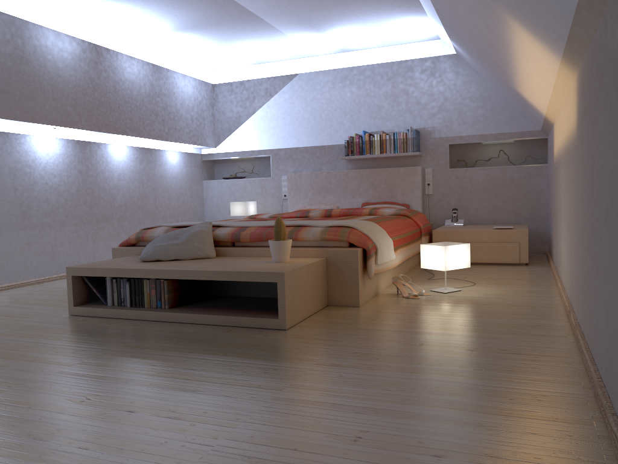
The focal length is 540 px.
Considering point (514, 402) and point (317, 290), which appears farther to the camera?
point (317, 290)

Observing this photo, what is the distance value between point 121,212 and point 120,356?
3582 millimetres

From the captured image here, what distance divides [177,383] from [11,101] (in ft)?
10.9

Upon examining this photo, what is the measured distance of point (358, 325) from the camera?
2.86 m

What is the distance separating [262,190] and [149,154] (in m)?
1.48

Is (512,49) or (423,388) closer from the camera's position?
(423,388)

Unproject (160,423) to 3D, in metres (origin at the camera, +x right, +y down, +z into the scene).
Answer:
(-0.46, 0.60, 1.67)

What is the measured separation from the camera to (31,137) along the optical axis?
468cm

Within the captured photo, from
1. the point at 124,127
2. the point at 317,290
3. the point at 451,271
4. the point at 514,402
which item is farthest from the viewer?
the point at 124,127

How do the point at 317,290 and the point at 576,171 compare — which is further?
the point at 317,290

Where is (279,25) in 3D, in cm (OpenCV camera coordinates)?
(-29, -203, 528)

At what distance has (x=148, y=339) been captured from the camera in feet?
8.88

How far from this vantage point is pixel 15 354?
8.20 ft

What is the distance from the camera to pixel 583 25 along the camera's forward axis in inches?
75.9

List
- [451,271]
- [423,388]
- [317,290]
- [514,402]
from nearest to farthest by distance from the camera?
[514,402] → [423,388] → [317,290] → [451,271]

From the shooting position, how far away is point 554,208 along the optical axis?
445cm

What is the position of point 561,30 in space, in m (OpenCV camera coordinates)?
(1.03, -0.82, 2.19)

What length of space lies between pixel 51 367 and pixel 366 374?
1342 millimetres

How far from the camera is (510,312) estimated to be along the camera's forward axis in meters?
3.03

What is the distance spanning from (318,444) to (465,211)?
485cm

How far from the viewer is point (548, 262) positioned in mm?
5050

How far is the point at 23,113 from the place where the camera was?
435 cm

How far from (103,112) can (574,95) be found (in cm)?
418
